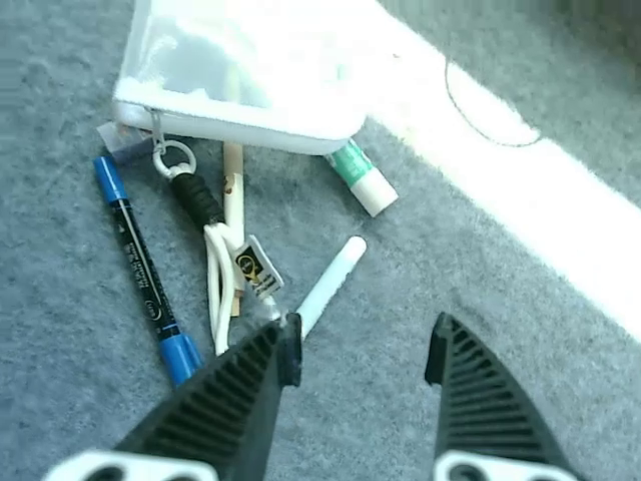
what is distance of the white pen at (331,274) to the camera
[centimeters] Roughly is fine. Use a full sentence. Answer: Seen from the camera, the white pen at (331,274) lies at a depth of 25 cm.
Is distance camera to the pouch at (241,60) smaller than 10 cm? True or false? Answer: false
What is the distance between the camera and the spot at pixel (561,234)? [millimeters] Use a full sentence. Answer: The spot at pixel (561,234) is at a depth of 299 mm.
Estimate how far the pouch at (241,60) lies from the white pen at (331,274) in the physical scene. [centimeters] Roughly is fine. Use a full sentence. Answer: The pouch at (241,60) lies at a distance from the white pen at (331,274) of about 12 cm.
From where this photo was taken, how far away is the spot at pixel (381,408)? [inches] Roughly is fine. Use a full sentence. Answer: The spot at pixel (381,408) has a depth from the camera of 10 in.
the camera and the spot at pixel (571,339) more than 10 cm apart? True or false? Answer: true
